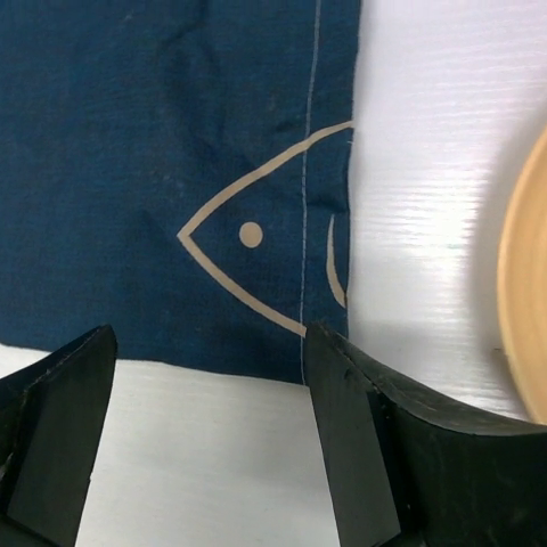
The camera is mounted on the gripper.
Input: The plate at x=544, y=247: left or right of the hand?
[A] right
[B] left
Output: [A] right
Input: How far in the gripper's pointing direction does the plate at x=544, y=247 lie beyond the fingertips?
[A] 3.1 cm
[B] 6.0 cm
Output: [A] 3.1 cm
